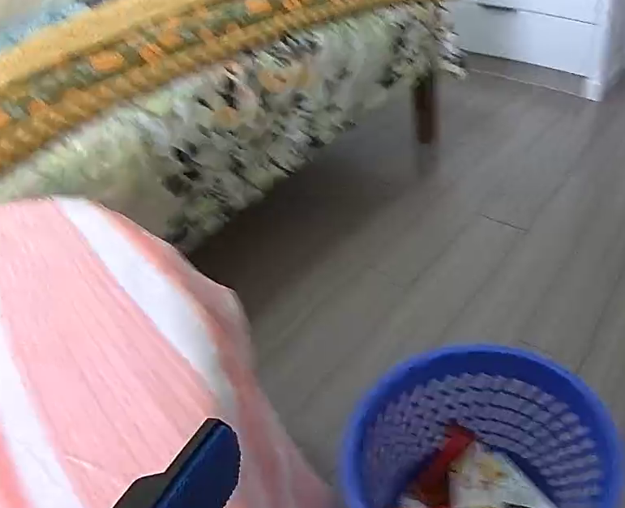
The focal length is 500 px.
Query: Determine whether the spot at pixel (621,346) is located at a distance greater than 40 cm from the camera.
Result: Yes.
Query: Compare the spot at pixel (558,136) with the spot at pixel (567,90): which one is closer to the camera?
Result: The spot at pixel (558,136) is closest.
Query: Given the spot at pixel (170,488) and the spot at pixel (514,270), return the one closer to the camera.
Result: Pretty sure it's the spot at pixel (170,488).
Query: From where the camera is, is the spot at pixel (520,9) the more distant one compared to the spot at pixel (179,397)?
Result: Yes.
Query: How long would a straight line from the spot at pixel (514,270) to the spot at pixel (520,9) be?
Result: Approximately 121.0 cm.
